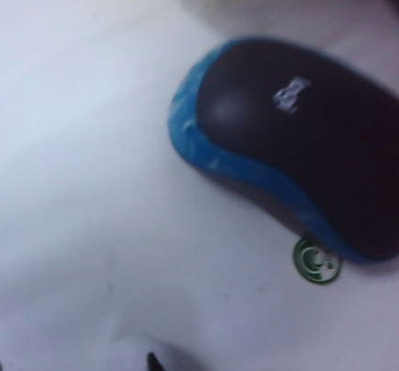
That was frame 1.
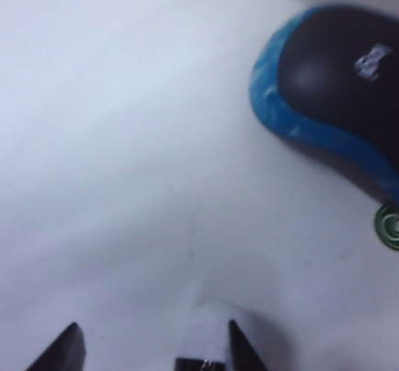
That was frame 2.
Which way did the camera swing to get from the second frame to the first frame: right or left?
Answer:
right
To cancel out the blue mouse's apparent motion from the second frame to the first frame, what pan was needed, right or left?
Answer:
left
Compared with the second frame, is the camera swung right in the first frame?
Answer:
yes
